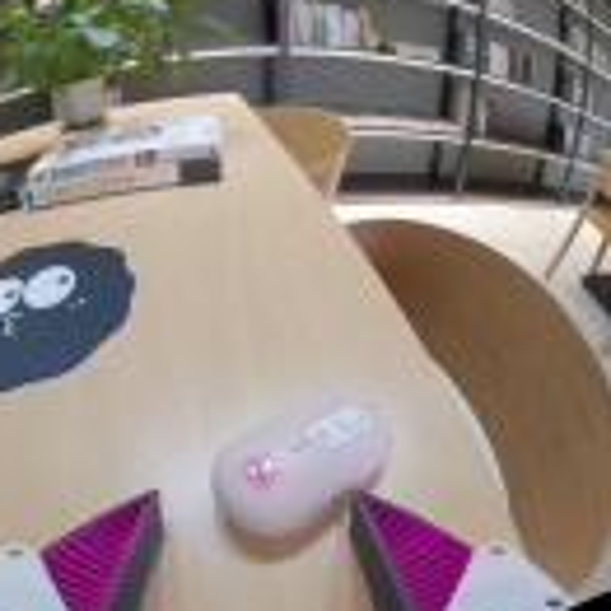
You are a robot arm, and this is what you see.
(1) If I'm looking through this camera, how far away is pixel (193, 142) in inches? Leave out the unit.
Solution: 18.9
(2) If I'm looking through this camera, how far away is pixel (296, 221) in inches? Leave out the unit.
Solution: 16.9
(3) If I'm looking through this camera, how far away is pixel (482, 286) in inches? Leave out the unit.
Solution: 17.6
